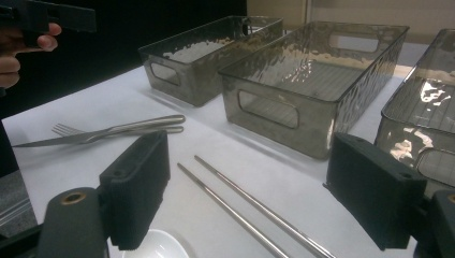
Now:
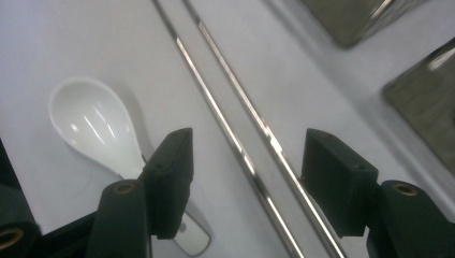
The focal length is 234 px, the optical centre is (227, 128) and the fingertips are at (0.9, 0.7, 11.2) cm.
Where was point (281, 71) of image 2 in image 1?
[289, 187]
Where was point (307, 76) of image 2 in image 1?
[309, 185]
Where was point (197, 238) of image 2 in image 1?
out of view
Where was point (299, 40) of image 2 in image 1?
[291, 164]
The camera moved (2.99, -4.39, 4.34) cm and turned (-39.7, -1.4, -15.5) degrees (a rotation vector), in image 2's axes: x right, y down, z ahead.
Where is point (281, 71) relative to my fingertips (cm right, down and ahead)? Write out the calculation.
In image 1: (289, 187)
Lens distortion: small
With the camera's turn undone = (289, 187) rotated by (39.7, 1.4, 15.5) degrees = (303, 36)
Parallax in y = 36 - 71 = -35 px
Pixels from centre = 36 - 128 = -92 px
Depth = (focal length * move down - pixels from centre * move ahead) / parallax = (234 * (-4.39) - (-92) * 4.34) / (-35) = (-1027.26 - (-399.28)) / (-35) = -627.98 / (-35) = 17.9 cm
Right of the camera = (x - centre x) * depth / focal length = (281 - 227) * 17.9 / 234 = 4.1 cm
Down from the camera = (y - centre y) * depth / focal length = (71 - 128) * 17.9 / 234 = -4.4 cm
Offset = (right, down, depth) - fingertips = (4.1, -4.4, 17.9) - (0.9, 0.7, 11.2) = (3.2, -5.1, 6.7) cm
Between the fingers? no
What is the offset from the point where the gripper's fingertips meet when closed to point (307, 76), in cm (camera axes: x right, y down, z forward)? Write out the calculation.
In image 1: (309, 185)
Lens distortion: small
With the camera's turn undone = (309, 185) rotated by (39.7, 1.4, 15.5) degrees = (324, 39)
Parallax in y = 39 - 76 = -37 px
Pixels from centre = 39 - 128 = -89 px
Depth = (focal length * move down - pixels from centre * move ahead) / parallax = (234 * (-4.39) - (-89) * 4.34) / (-37) = (-1027.26 - (-386.26)) / (-37) = -641 / (-37) = 17.3 cm
Right of the camera = (x - centre x) * depth / focal length = (307 - 227) * 17.3 / 234 = 5.9 cm
Down from the camera = (y - centre y) * depth / focal length = (76 - 128) * 17.3 / 234 = -3.8 cm
Offset = (right, down, depth) - fingertips = (5.9, -3.8, 17.3) - (0.9, 0.7, 11.2) = (5.0, -4.5, 6.1) cm
Between the fingers? no
